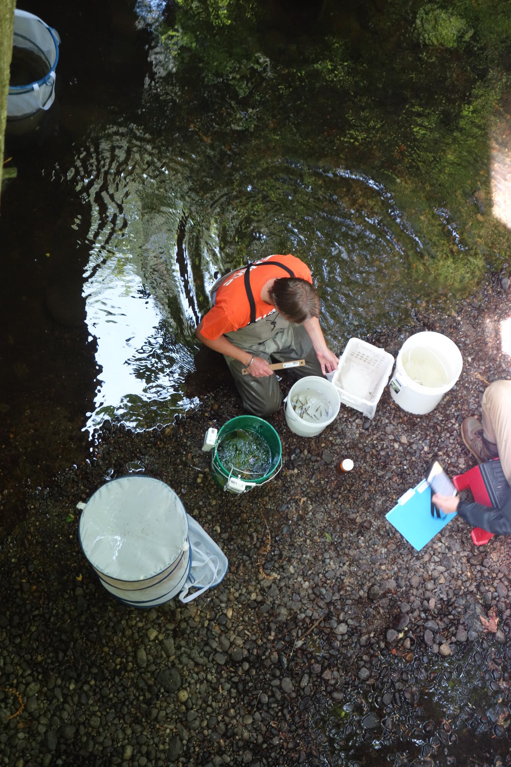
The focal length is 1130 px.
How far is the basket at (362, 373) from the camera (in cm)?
557.9
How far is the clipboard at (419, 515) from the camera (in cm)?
541.6
